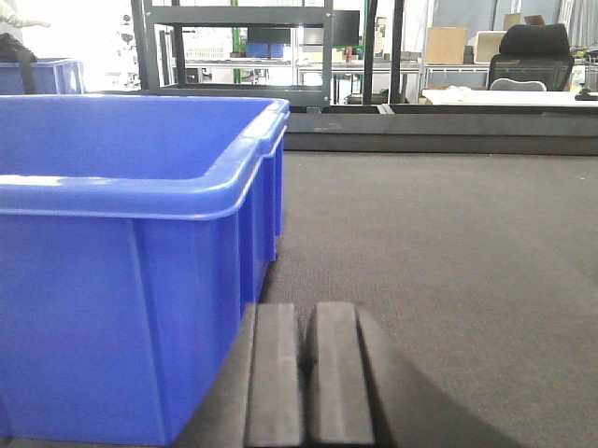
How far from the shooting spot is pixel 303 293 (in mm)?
453

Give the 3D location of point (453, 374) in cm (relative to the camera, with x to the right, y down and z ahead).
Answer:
(11.5, 12.2, 34.2)

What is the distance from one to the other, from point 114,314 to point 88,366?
42mm

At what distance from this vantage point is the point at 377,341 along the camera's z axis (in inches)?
3.75

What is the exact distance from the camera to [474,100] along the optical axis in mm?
2266

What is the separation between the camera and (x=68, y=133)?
55.7 cm

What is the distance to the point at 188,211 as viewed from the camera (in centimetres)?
21.2

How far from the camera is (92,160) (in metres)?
0.566

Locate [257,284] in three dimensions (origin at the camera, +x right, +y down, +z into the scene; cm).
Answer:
(-3.4, 6.4, 39.5)

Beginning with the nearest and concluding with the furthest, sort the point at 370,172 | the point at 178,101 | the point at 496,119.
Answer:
1. the point at 178,101
2. the point at 370,172
3. the point at 496,119

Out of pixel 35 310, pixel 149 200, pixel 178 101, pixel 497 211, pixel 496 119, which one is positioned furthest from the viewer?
pixel 496 119

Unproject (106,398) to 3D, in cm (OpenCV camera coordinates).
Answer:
(-11.0, 10.9, 26.9)

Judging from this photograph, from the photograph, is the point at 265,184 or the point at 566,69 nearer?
the point at 265,184

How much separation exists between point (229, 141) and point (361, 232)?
8.02 inches

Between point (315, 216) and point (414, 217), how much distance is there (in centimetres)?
13.9

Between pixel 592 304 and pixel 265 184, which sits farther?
pixel 592 304

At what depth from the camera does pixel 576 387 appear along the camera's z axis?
32.7 centimetres

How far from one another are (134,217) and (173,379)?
0.334ft

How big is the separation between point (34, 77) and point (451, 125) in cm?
130.7

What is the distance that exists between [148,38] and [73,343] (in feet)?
5.458

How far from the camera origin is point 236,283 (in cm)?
28.0

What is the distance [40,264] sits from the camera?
232 mm

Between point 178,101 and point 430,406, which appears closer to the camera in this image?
point 430,406
